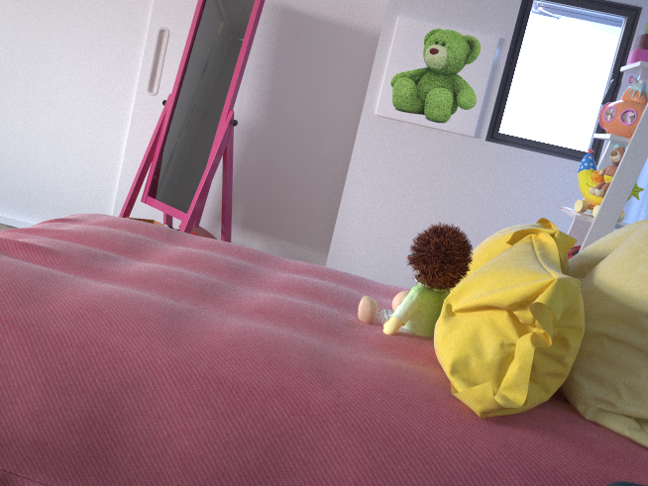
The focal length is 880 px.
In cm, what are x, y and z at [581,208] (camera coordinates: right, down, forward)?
(97, -13, 338)

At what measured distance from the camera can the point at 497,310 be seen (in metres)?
1.97

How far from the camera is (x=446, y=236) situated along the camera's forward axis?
2.30 metres

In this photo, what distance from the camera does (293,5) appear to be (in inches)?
170

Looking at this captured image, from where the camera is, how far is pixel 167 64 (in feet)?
14.6

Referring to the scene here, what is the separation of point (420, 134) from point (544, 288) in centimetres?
221

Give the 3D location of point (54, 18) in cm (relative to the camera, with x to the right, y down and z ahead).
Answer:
(-140, -117, 450)

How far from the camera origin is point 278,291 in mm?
2514

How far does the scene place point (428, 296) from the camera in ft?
7.59

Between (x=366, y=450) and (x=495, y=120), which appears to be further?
(x=495, y=120)

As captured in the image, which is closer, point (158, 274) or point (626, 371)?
point (626, 371)

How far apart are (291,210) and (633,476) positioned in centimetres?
287

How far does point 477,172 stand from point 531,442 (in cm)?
229

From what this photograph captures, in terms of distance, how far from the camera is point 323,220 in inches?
175

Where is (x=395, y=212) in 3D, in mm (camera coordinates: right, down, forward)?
(326, -140, 4019)

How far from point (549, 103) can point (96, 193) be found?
7.62ft

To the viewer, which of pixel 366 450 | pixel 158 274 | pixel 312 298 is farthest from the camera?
pixel 312 298

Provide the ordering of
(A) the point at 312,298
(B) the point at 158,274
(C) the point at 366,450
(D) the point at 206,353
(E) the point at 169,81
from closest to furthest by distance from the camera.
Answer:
(C) the point at 366,450 → (D) the point at 206,353 → (B) the point at 158,274 → (A) the point at 312,298 → (E) the point at 169,81

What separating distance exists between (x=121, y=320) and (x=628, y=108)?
2177 mm

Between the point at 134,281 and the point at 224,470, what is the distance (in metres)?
0.70

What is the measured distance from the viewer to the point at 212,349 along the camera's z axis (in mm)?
1878

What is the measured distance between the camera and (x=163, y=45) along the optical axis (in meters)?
4.44

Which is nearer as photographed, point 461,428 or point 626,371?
point 461,428
